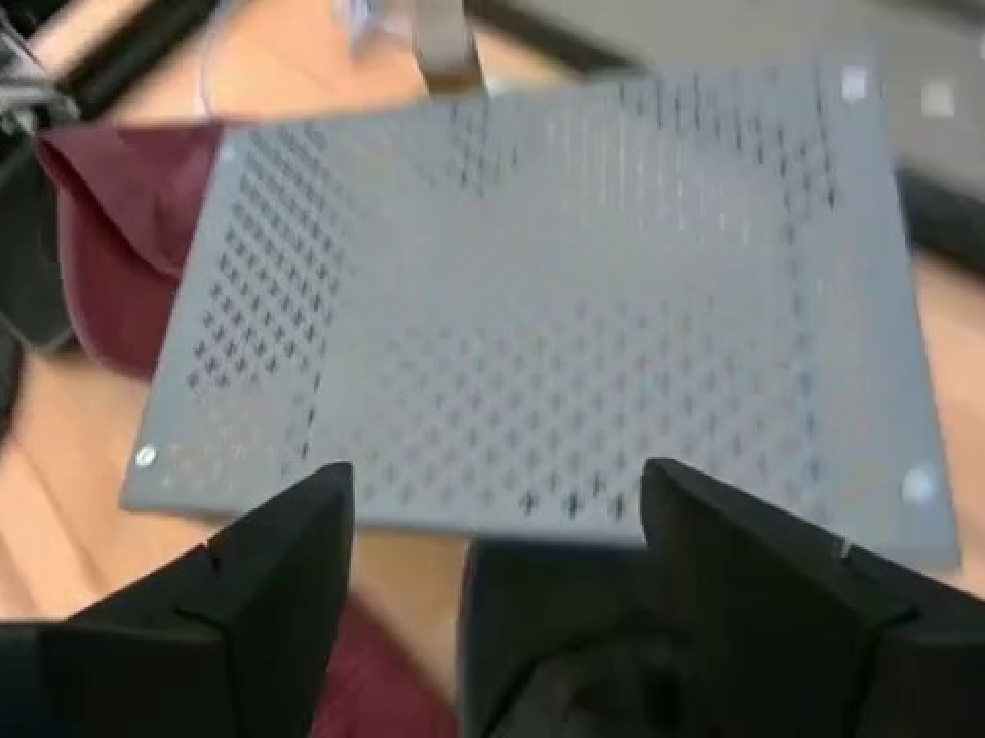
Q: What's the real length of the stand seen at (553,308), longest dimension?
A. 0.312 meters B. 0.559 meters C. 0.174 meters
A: A.
